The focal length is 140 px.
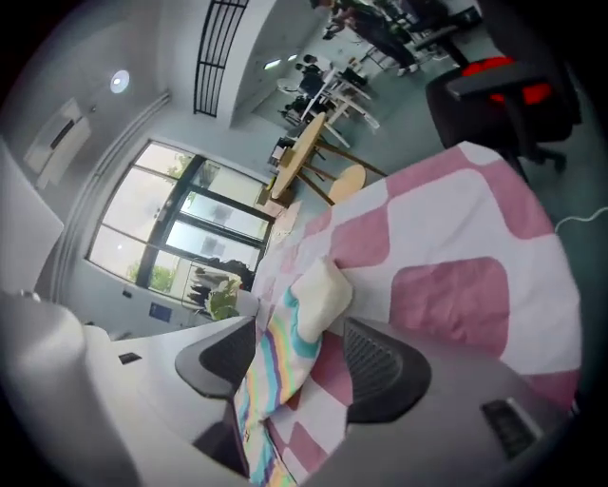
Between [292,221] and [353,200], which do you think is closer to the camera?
[353,200]

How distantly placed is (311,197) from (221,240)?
2.34 metres

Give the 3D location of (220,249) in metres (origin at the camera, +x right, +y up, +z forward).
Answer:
(-1.861, -0.032, 3.148)

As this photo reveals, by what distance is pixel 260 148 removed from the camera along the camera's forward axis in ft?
12.11

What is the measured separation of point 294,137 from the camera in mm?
1960

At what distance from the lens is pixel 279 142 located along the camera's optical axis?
3070mm

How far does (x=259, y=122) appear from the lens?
3.82 m

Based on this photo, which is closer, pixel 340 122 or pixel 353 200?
pixel 353 200

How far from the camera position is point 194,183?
2.99 meters

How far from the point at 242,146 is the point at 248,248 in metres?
2.96

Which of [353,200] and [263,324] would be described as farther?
[263,324]

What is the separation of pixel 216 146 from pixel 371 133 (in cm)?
384.7

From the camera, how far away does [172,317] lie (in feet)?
6.95

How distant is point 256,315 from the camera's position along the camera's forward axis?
0.38 metres

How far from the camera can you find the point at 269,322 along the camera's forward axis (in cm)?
26.1

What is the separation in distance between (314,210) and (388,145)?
1195 mm

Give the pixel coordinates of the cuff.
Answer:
[323, 295]

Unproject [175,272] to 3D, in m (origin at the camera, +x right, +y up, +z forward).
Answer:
(-2.719, -0.529, 2.536)
